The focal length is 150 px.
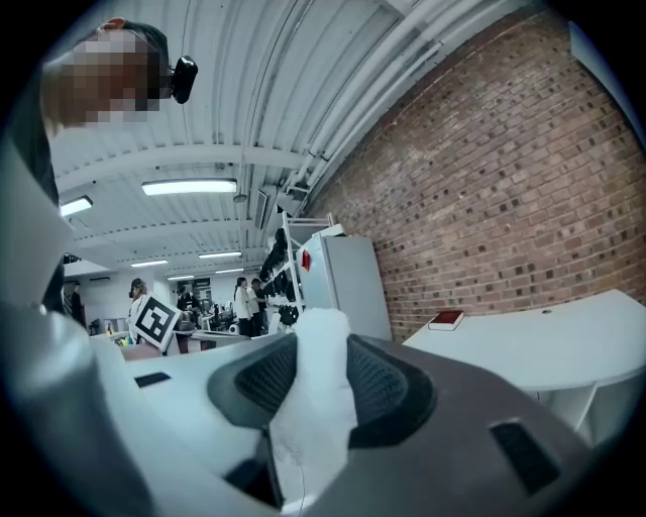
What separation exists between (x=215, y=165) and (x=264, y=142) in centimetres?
74.5

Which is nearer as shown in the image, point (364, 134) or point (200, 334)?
point (200, 334)

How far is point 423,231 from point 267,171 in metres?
2.191

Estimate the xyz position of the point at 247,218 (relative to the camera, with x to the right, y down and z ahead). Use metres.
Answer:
(-1.694, -0.887, 3.059)

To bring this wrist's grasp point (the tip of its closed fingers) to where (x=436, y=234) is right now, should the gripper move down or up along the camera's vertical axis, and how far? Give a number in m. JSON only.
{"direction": "up", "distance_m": 0.221}

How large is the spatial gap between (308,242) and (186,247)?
429.1 cm

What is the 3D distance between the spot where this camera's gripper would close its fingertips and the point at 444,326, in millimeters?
957

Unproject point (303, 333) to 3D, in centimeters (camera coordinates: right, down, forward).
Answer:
(-1.6, 5.4, 10.3)

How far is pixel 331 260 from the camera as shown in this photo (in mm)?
1070

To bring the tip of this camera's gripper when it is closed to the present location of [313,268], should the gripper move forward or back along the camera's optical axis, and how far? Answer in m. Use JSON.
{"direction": "forward", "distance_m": 1.071}

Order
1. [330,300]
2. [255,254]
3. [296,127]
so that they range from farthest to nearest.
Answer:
[255,254] → [296,127] → [330,300]

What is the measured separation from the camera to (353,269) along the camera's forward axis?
45.42 inches

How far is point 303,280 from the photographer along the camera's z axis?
4.495ft

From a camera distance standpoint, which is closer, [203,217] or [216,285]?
[203,217]

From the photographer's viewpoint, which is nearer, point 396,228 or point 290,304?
point 396,228

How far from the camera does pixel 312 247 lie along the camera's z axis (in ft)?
3.800

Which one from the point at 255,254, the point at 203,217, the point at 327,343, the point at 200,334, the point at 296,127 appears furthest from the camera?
the point at 255,254

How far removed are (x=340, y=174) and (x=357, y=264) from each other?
4.054 feet

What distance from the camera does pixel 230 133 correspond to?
4.141 feet

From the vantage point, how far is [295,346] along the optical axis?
101mm

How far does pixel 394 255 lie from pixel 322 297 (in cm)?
69.3

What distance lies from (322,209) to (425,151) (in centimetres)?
153.4

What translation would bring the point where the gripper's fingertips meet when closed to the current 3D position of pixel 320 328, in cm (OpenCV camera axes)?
(0.4, -0.2, -0.2)

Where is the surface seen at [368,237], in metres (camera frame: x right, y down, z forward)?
(0.395, -0.191, 1.329)

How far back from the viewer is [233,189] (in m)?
1.639

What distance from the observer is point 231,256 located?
398.1 centimetres

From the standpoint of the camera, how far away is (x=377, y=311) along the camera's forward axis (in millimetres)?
1174
